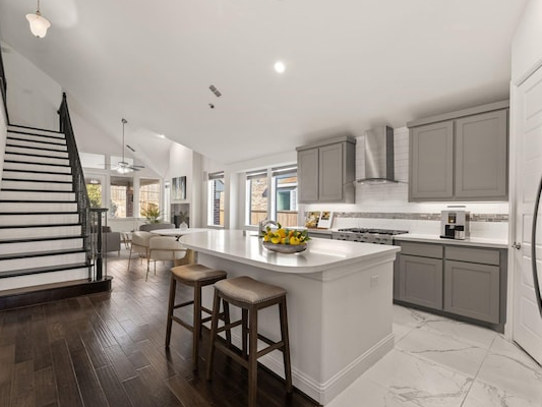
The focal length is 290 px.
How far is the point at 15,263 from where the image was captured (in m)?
3.69

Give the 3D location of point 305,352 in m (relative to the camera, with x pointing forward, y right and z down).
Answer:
(1.87, 0.22, 0.98)

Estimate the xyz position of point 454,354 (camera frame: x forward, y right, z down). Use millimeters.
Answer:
(2409, 1524, 1261)

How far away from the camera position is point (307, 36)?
309cm

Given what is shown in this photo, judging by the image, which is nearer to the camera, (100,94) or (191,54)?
(191,54)

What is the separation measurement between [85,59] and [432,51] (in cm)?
550

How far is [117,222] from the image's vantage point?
9.10 m

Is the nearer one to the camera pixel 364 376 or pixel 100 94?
pixel 364 376

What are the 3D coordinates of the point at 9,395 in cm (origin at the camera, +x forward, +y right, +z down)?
(177, -167, 122)

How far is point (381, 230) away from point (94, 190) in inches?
336

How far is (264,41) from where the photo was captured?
3.33 meters

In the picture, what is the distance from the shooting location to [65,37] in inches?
189

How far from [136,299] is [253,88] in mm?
3296

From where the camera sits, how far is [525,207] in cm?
247

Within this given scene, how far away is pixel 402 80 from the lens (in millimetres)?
3296

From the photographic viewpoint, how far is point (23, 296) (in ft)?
11.0

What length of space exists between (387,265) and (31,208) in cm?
533

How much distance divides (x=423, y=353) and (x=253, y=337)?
164 centimetres

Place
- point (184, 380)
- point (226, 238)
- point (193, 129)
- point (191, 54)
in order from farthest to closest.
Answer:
point (193, 129) → point (191, 54) → point (226, 238) → point (184, 380)

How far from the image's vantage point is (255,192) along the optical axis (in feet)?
22.1

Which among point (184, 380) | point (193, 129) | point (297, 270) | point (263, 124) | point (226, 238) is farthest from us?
point (193, 129)

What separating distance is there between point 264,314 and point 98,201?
8578 mm

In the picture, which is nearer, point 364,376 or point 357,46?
point 364,376
